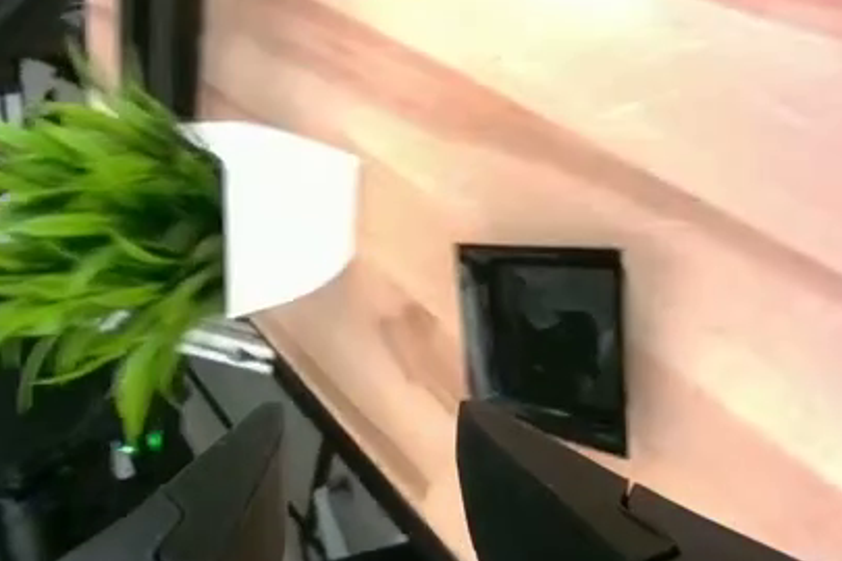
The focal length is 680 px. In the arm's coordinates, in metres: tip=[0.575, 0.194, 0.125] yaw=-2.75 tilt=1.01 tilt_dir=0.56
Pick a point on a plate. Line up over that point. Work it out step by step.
Plate: at (545, 348)
Where the gripper would land: (776, 273)
Offset right in the image ≈ -0.050 m
Offset up in the image ≈ -0.042 m
Image right, in the arm's axes = (cos(yaw), sin(yaw)) = (cos(-2.75), sin(-2.75)) = (-0.924, -0.382)
Image up, in the arm's axes = (-sin(yaw), cos(yaw)) = (0.382, -0.924)
Move = offset right × image right + offset up × image up = -0.050 × (-0.924, -0.382) + (-0.042) × (0.382, -0.924) = (0.030, 0.058) m
Target = tip + move = (0.575, 0.194) + (0.030, 0.058) = (0.605, 0.252) m
Distance to move = √(0.030² + 0.058²) = 0.065 m
Lined up before moving (within 0.02 m)? 0.065 ≥ 0.02, so no
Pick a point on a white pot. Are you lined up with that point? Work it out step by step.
White pot: at (283, 215)
Where the gripper would land: (776, 273)
Offset right in the image ≈ -0.154 m
Offset up in the image ≈ -0.023 m (as if seen from straight overhead; perspective puts the point's pixel above the landing spot)
Image right, in the arm's axes = (cos(yaw), sin(yaw)) = (cos(-2.75), sin(-2.75)) = (-0.924, -0.382)
Image up, in the arm's axes = (-sin(yaw), cos(yaw)) = (0.382, -0.924)
Move = offset right × image right + offset up × image up = -0.154 × (-0.924, -0.382) + (-0.023) × (0.382, -0.924) = (0.134, 0.080) m
Target = tip + move = (0.575, 0.194) + (0.134, 0.080) = (0.709, 0.274) m
Distance to move = √(0.134² + 0.080²) = 0.156 m
Lined up (within 0.02 m)? 0.156 ≥ 0.02, so no
